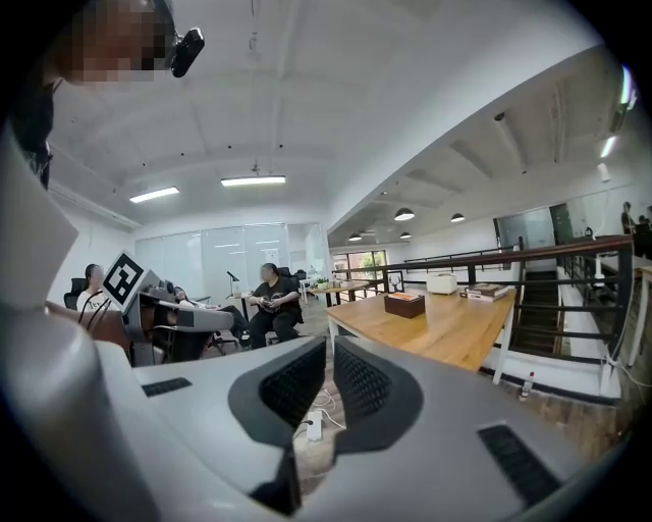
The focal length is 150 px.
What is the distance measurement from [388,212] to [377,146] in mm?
4556

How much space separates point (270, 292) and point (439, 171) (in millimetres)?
5530

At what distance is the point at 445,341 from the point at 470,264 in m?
1.090

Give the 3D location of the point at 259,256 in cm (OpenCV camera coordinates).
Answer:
(-169.4, -11.6, 363.5)

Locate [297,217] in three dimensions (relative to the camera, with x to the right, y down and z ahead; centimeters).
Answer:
(-78.6, -115.4, 396.8)

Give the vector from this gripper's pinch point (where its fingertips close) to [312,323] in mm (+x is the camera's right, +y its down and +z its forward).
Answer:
(-318, 1275, 3018)

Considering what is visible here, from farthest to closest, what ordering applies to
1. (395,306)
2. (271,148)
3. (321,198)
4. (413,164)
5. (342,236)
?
(342,236) → (321,198) → (271,148) → (413,164) → (395,306)

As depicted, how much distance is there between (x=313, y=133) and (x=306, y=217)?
80.72 inches

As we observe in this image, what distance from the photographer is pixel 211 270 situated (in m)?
3.228

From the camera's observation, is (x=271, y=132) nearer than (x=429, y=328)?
No

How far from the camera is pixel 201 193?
320.7 centimetres

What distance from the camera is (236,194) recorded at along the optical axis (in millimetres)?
3509

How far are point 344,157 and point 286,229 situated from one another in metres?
2.241

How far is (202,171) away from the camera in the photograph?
269.0 centimetres

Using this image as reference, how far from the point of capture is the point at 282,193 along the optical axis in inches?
151.95

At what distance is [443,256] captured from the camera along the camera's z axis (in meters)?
5.194

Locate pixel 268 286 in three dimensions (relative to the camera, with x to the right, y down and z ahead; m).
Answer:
(-0.816, 0.358, 2.033)

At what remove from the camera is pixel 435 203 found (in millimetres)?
5311

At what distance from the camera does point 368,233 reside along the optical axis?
21.002ft

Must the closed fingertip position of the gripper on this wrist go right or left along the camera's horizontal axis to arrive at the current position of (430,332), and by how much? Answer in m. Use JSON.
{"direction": "right", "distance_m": 0.420}

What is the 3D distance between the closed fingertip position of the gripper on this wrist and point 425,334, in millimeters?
617

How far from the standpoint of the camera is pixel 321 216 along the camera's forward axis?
415.9cm

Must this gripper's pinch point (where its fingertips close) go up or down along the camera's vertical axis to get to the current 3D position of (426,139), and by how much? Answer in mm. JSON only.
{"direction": "up", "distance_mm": 1327}

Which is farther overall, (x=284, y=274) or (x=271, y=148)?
(x=271, y=148)

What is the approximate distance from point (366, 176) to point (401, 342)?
2.510 m

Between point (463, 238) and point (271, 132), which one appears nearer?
point (271, 132)

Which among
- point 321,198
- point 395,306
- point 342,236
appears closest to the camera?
point 395,306
